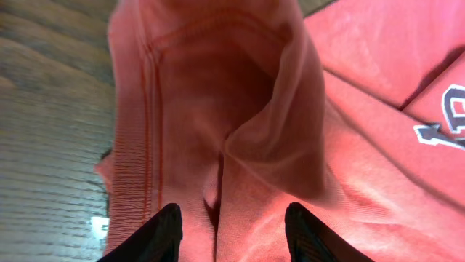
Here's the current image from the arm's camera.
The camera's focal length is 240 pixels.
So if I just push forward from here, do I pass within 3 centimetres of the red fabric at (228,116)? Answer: Yes
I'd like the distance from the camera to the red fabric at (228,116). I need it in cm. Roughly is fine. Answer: Roughly 14 centimetres
